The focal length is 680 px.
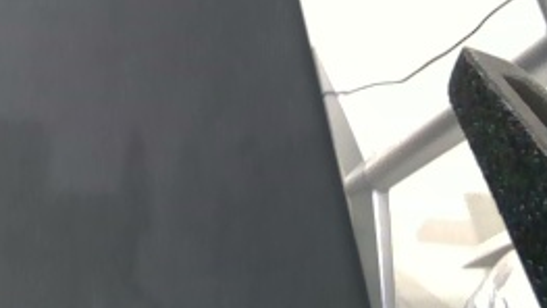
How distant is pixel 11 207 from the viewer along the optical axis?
380 millimetres

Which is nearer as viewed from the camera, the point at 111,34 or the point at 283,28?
the point at 111,34

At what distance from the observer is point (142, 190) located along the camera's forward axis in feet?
1.374

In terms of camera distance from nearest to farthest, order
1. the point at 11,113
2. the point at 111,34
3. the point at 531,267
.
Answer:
the point at 531,267 < the point at 11,113 < the point at 111,34

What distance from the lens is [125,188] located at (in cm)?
41.4

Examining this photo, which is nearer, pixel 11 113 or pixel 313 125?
pixel 11 113

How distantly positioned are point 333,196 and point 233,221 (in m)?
0.075

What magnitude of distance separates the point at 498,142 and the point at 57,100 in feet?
1.135

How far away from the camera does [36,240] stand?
380mm

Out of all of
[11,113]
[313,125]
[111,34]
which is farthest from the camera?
[313,125]

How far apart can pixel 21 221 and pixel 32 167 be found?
34mm

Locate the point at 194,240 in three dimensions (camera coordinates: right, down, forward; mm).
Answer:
(-50, 53, 420)

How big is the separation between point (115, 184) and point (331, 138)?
161 millimetres

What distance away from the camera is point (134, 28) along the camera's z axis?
18.19 inches

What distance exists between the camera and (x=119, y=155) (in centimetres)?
42.1

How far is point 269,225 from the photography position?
17.51 inches

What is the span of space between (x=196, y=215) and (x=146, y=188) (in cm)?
3.6

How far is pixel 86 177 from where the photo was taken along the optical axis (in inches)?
16.00

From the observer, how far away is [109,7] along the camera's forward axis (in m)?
0.460

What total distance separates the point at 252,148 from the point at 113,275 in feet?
0.425

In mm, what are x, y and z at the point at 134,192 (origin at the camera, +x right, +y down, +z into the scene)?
(-87, 24, 416)

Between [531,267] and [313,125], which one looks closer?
[531,267]

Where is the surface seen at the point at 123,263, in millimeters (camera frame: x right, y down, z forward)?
(-89, 65, 396)
